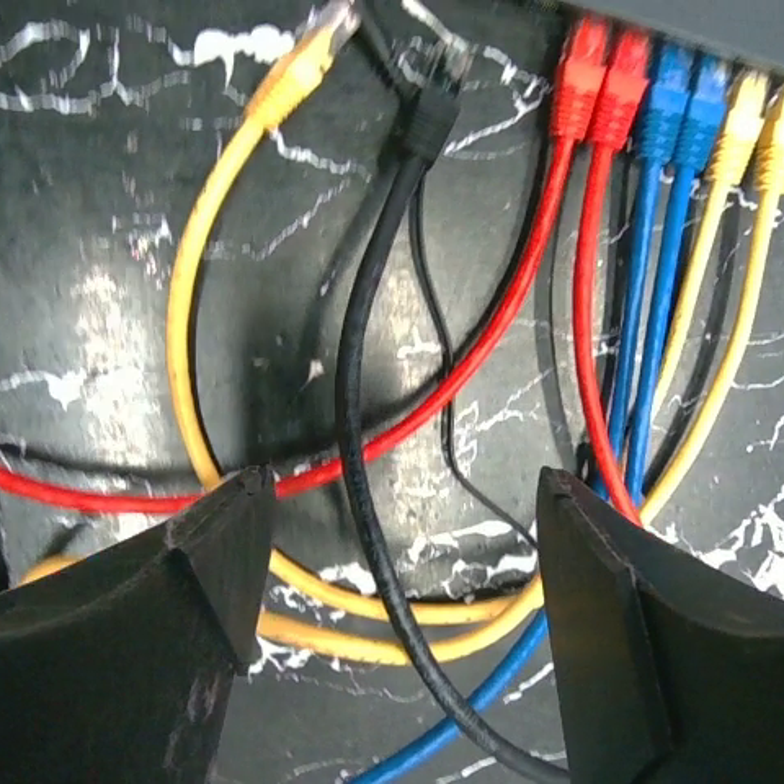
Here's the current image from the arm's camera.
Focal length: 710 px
**Question:** Suppose the red plug located at [580, 72] is slid to the left in the camera's view while the gripper stays still. Relative to the gripper, is the red plug located at [580, 72] moving away from it or toward it?
**Answer:** Toward it

**Question:** Along the image's horizontal, which way should someone push the red plug located at [580, 72] to move it toward the yellow plug located at [743, 121], right or left?
**Answer:** Right

**Question:** In the camera image, with column numbers increasing rightward, does the yellow plug located at [743, 121] have a smaller or larger column number than the gripper?
**Answer:** Larger

